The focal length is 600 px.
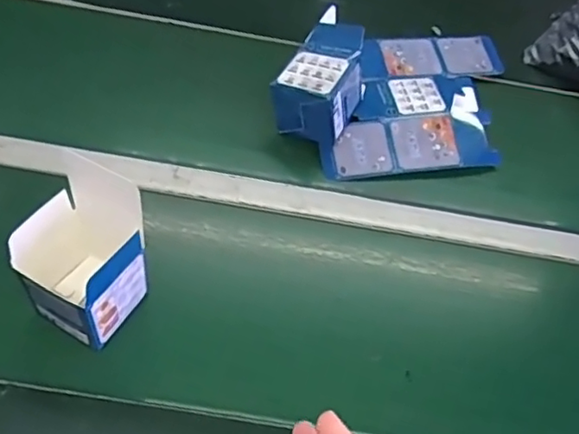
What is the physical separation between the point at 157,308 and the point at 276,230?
16.3cm

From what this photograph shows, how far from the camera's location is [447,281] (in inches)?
26.85

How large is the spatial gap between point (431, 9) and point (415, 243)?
1.659 feet

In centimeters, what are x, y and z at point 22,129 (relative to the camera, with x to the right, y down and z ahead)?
(-37.8, -12.4, 85.3)

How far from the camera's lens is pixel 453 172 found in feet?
2.522

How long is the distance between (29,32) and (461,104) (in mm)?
591

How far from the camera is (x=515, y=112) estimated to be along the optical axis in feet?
2.852

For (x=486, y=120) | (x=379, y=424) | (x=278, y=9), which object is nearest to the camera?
(x=379, y=424)

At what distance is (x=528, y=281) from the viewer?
0.695m

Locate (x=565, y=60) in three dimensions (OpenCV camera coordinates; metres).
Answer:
(0.390, -0.222, 0.850)

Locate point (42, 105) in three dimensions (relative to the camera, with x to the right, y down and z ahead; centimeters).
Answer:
(-34.9, -15.8, 85.1)

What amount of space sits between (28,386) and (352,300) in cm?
33.3

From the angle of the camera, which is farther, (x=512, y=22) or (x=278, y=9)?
(x=512, y=22)

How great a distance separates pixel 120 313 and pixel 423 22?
27.12 inches

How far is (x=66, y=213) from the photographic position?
57.3 cm

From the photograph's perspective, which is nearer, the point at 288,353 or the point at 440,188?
the point at 288,353

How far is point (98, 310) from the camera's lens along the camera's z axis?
55.4 centimetres

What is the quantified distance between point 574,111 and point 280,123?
44.6 centimetres

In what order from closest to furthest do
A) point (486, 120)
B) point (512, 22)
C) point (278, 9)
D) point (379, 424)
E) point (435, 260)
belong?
point (379, 424) < point (435, 260) < point (486, 120) < point (278, 9) < point (512, 22)

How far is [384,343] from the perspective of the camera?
628mm

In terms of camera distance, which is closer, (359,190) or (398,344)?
(398,344)

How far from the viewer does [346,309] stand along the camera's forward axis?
640mm

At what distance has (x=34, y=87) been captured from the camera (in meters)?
0.840
